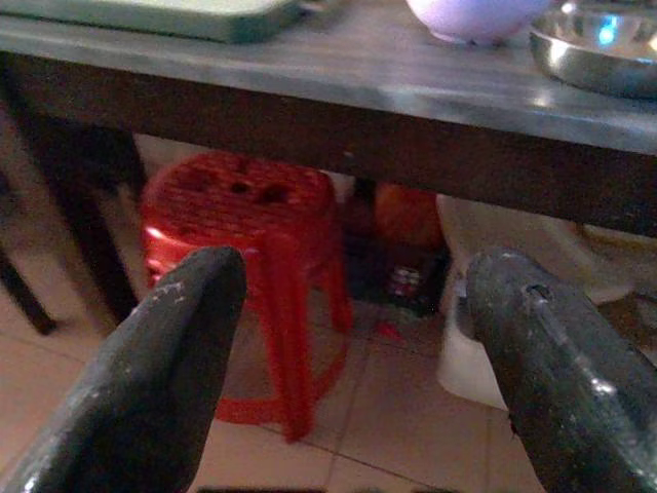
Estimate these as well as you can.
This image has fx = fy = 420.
Checking point [538, 176] against point [284, 282], the farther from the camera turns out to be point [284, 282].
Seen from the camera, point [473, 157] lies at a depth of 30.0 cm.
Given point [566, 30] and point [467, 337], the farther one from the lens is point [467, 337].
The photo places point [394, 352] at a depth of 93.4 cm.
The photo places point [572, 292] at a depth of 7.3 cm.
A string stretched from point [538, 176] to point [284, 282] would measure 36.7 cm.
